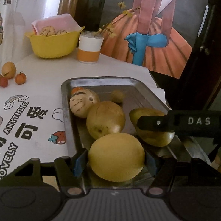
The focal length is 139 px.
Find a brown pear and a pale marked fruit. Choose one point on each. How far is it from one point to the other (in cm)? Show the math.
Brown pear: at (105, 119), depth ~ 17.5 cm
Pale marked fruit: at (83, 104), depth ~ 20.6 cm
Gap in the image plane ~ 4.3 cm
Depth gap = 20.6 - 17.5 = 3.1 cm
Distance = sqrt(gap in the image plane**2 + depth gap**2) = sqrt(4.3**2 + 3.1**2) = 5.3 cm
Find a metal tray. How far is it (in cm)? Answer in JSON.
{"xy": [99, 80], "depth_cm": 32.9}
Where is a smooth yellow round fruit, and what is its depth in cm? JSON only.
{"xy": [116, 156], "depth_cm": 12.1}
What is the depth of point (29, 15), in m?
0.321
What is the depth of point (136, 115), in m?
0.195
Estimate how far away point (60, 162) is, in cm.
8.9
